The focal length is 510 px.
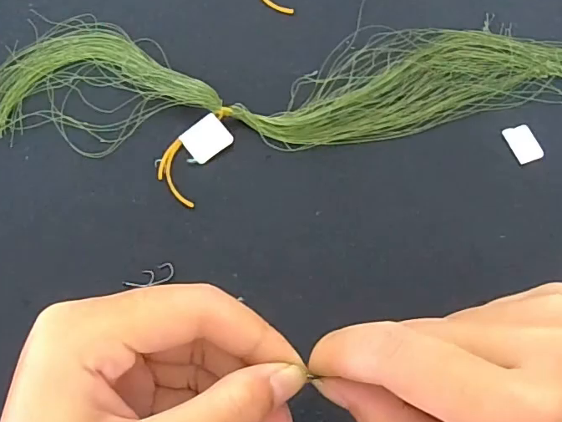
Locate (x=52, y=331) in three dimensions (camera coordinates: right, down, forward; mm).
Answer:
(-59, 29, 119)

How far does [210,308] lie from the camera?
0.14m

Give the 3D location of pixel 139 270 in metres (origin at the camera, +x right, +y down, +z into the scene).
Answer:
(-0.060, 0.024, 0.211)

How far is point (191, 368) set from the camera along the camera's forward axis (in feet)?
0.50

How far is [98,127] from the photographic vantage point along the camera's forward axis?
239 mm

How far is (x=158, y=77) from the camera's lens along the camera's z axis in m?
0.25

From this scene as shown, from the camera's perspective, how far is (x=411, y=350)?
11.8cm

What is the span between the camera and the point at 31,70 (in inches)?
9.98

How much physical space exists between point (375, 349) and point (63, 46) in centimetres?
23.9

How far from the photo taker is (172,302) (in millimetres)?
131

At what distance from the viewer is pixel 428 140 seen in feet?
0.81

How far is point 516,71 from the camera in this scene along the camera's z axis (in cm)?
27.0

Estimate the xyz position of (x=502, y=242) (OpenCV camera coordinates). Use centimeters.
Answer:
(10.4, 1.3, 22.6)
